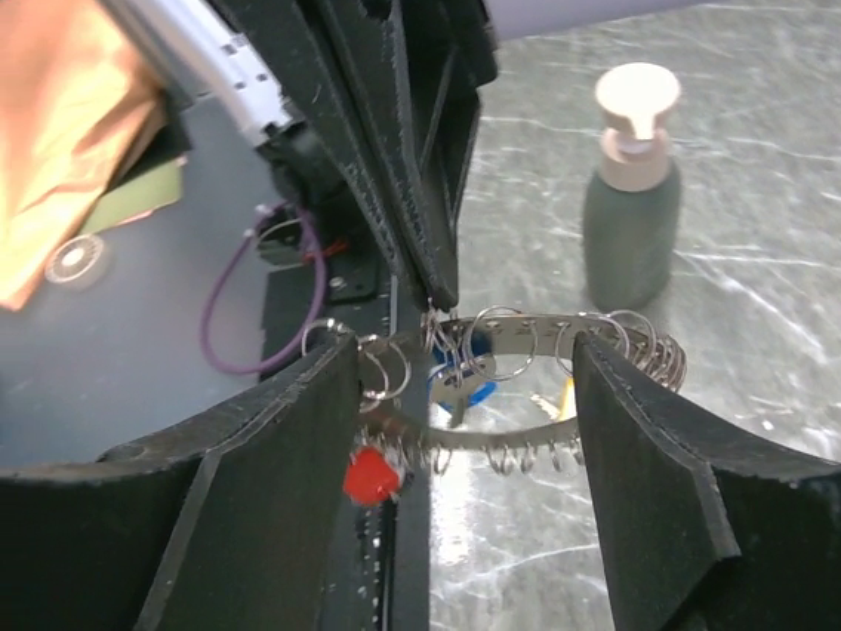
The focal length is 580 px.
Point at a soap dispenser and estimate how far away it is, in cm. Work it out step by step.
Location: (632, 194)
Opposite edges: (590, 184), (680, 193)
Size in pixels = sqrt((680 - 590)**2 + (193 - 184)**2) = 90 px
Actual size ~ 6.4 cm
Distance from the camera = focal length * actual size / size in pixels = 580 * 6.4 / 90 = 41.2 cm
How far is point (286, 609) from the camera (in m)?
0.09
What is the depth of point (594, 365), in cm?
11.8
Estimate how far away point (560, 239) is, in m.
0.55
